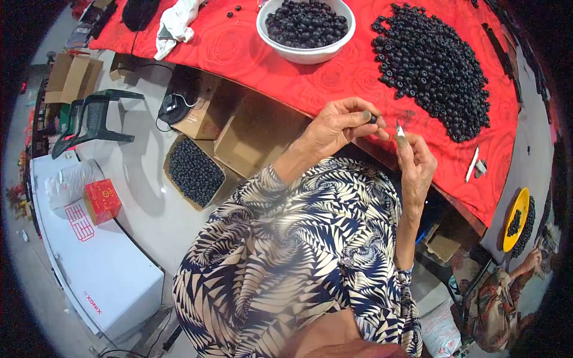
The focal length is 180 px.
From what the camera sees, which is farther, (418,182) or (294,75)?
(294,75)

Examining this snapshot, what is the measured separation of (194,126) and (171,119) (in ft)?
0.421

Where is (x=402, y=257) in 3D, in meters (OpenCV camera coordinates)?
(0.244, 0.152, 0.298)

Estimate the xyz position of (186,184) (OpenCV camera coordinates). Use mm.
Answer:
(-426, 2, 721)

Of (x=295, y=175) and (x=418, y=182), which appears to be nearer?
(x=418, y=182)

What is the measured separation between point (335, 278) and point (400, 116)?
300 mm

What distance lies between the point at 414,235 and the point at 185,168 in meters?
0.802

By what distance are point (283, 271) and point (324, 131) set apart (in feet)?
0.628

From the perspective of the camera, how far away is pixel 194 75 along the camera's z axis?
0.604m

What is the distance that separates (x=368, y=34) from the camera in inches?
9.97

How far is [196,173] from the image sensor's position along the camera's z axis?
700 mm

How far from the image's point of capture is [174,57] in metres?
0.315

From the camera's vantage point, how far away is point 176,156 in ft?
2.279

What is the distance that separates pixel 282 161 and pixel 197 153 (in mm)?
521

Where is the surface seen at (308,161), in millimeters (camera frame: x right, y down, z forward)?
(41, -36, 297)

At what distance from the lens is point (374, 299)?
0.173m

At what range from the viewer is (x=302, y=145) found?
282 mm

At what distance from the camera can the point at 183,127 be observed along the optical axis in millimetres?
646

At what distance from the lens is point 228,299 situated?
148mm

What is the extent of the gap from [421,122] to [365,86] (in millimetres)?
131
